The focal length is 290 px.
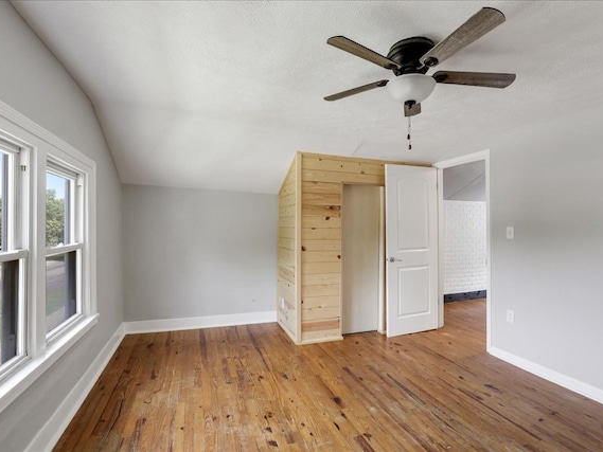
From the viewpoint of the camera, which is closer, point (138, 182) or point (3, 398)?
point (3, 398)

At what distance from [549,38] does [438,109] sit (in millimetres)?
910

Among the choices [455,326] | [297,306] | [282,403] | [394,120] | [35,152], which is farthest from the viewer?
[455,326]

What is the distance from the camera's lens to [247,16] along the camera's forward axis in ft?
4.63

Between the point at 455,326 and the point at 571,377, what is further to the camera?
the point at 455,326

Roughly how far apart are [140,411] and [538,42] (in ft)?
10.9

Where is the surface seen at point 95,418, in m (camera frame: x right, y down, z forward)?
(-1.34, 1.27, 1.96)

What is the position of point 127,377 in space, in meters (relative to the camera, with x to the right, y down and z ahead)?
(-1.46, 1.28, 2.50)

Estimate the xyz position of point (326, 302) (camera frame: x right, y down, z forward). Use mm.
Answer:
(291, 850, 3230)

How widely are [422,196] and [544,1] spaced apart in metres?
2.36

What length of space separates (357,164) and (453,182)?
84.7 inches

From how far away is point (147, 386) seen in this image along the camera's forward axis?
2.35 meters

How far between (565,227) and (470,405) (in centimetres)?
162

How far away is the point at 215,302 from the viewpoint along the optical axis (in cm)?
381

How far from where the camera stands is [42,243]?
5.54 feet

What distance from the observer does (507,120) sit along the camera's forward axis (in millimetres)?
2491

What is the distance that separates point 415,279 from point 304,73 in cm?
265

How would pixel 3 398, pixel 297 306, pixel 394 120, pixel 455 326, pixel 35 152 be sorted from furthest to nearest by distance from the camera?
pixel 455 326 > pixel 297 306 > pixel 394 120 > pixel 35 152 > pixel 3 398

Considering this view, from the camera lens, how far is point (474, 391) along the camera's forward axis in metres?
2.23

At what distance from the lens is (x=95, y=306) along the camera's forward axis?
2495 millimetres

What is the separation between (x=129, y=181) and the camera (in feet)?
11.5

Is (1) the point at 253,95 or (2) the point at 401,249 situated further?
(2) the point at 401,249

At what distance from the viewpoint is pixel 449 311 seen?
4349 mm
